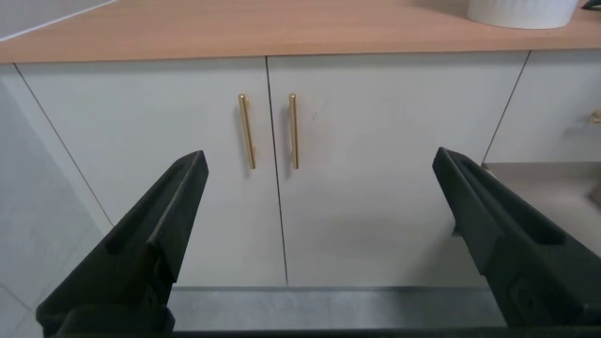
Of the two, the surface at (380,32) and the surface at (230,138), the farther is the surface at (230,138).
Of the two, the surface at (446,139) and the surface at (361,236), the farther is the surface at (361,236).
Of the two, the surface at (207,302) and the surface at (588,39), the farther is the surface at (207,302).
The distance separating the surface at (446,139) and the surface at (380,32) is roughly 23.2 cm.
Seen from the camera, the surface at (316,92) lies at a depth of 50.2 cm.
